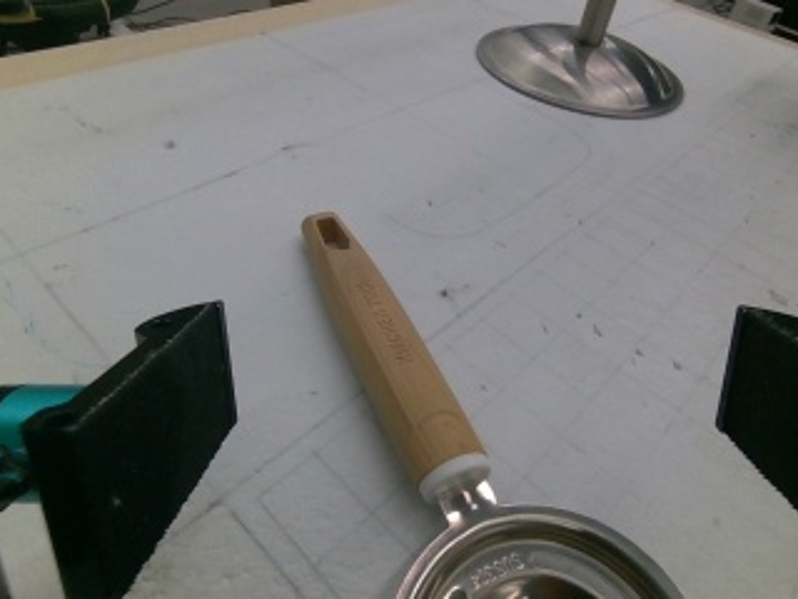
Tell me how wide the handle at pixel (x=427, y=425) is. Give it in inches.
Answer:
It measures about 0.8 in.
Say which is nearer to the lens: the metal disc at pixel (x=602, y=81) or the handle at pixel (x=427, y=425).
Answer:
The handle is the nearer one.
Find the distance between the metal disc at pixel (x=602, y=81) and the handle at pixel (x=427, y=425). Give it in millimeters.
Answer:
~308 mm
